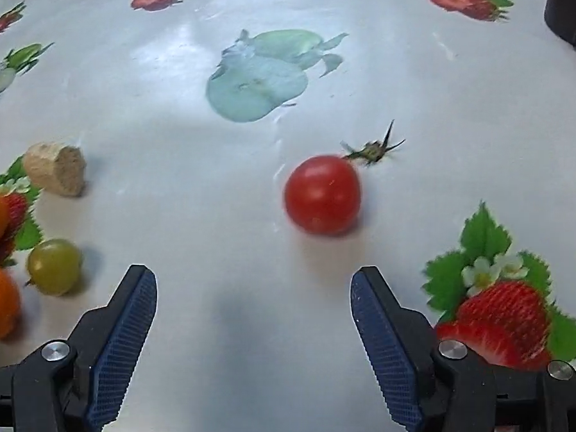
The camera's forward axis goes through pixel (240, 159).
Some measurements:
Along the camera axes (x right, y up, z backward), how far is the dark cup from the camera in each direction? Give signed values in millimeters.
(223, 108, -196)
